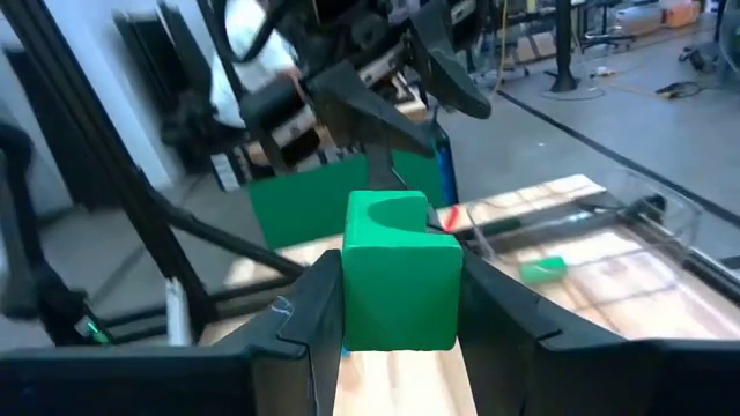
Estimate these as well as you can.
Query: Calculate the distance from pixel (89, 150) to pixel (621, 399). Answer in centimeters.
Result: 61.4cm
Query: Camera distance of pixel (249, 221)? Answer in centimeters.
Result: 273.8cm
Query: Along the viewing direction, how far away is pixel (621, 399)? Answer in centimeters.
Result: 4.5cm
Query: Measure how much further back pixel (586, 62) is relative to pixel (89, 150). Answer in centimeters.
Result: 368.6cm
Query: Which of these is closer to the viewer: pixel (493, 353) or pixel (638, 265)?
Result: pixel (493, 353)
